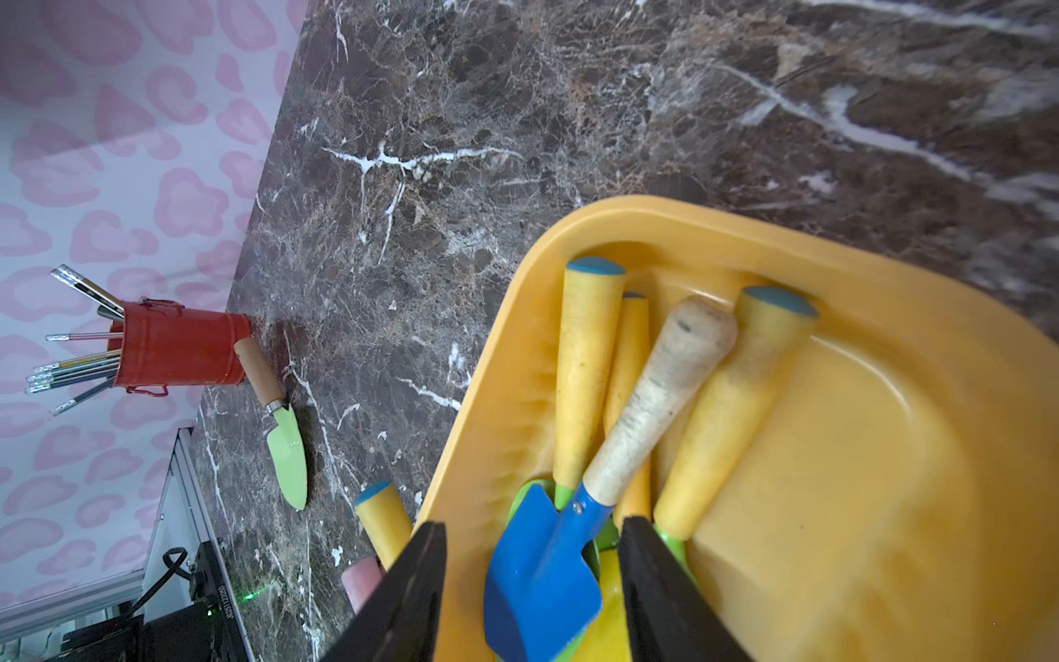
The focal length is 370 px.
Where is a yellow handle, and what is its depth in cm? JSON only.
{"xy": [774, 313], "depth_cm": 12.4}
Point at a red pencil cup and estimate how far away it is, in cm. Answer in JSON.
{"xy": [178, 343], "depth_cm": 43.0}
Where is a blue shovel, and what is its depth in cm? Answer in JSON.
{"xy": [542, 605], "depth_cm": 18.4}
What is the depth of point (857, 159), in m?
0.15
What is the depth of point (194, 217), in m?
0.52
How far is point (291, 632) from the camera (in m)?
0.37
